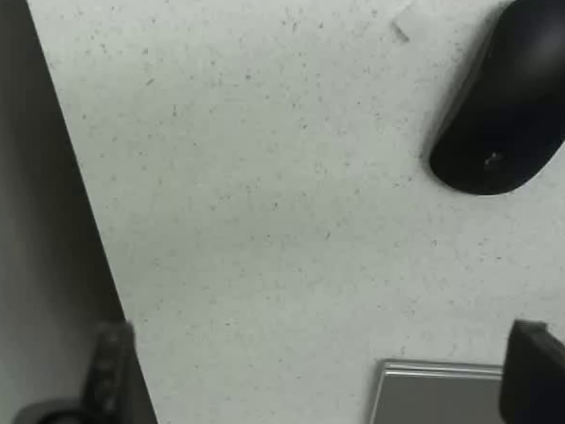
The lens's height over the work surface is 15.6 inches.
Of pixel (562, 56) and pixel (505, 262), pixel (562, 56) is higher.
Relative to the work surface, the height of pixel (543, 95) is 1.1 inches.
